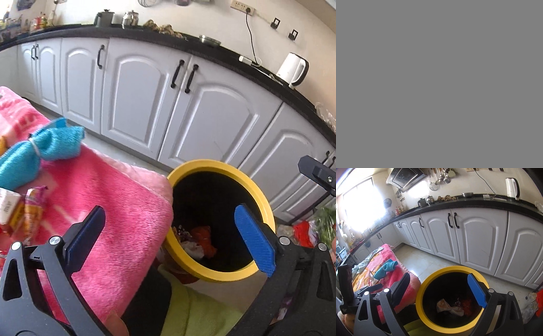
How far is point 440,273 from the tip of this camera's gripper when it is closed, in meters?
0.215

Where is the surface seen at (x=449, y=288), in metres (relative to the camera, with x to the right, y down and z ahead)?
(0.056, 0.187, 0.383)

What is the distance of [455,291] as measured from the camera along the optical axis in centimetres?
39.4

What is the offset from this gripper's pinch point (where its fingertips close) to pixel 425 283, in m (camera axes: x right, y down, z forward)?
(-0.056, 0.089, 0.183)

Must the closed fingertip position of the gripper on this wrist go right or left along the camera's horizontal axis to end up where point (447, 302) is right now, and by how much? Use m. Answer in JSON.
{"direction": "right", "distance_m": 0.050}

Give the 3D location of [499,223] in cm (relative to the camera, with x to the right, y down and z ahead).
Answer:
(35.3, -17.1, 34.2)

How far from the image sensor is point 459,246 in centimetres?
70.8

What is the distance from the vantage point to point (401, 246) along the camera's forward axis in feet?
6.150

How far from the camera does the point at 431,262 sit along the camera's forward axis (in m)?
1.165

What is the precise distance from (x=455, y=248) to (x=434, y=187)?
40.43 inches

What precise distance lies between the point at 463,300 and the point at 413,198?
1927 mm

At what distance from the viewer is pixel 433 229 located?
787mm

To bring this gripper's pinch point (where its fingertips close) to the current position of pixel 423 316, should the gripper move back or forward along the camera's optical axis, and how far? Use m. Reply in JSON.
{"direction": "forward", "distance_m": 0.071}

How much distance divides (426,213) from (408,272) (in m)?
0.594

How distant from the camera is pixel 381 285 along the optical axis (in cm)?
20.0

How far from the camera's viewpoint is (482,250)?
21.86 inches

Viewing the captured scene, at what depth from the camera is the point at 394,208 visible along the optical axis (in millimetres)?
1827

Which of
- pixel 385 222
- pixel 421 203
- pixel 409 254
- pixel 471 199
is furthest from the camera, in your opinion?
pixel 385 222

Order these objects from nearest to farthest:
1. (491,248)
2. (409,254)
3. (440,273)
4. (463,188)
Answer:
(440,273) → (491,248) → (463,188) → (409,254)

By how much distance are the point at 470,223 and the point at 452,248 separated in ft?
1.145

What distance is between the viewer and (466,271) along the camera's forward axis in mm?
304

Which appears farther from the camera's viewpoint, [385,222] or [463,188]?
[385,222]

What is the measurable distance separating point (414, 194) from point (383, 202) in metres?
1.107

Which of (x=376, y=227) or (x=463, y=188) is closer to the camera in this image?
(x=463, y=188)

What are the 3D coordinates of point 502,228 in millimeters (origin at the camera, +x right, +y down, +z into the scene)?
(377, -146, 343)

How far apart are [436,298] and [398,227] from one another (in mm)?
1577

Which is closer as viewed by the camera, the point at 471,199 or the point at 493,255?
the point at 471,199
